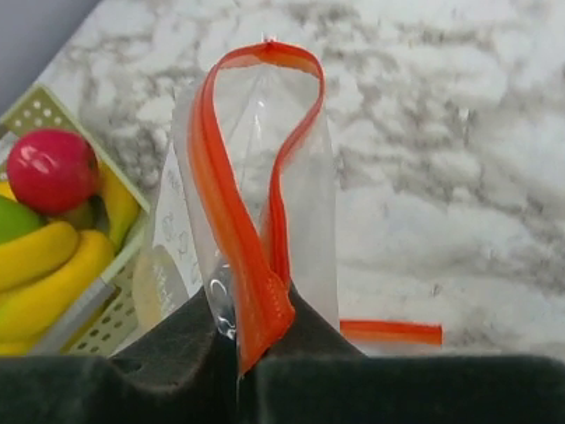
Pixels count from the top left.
Checking: how far is the red ball at (52, 170) from the zipper at (252, 272)? Round it. Spell it out.
Sixteen inches.
The red ball — how wide is it in reality? Round it. Spell it out.
Three inches.
Do you think the zipper or the red ball is closer to the camera?
The zipper.
